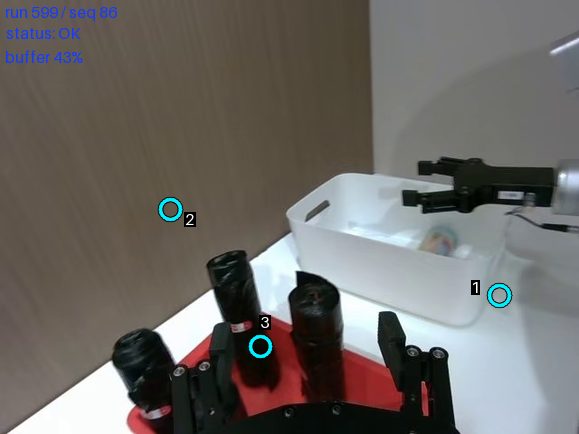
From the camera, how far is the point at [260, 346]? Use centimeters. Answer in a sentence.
The distance from the camera to the point at [260, 346] is 40.4 centimetres.
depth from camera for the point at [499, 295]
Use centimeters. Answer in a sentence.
The point at [499, 295] appears at a camera distance of 50.4 centimetres.
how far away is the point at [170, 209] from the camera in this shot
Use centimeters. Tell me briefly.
The point at [170, 209] is at a depth of 52.2 centimetres.
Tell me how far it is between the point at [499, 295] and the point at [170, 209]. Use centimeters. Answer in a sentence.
The segment joining the point at [499, 295] and the point at [170, 209] has a length of 49.0 centimetres.
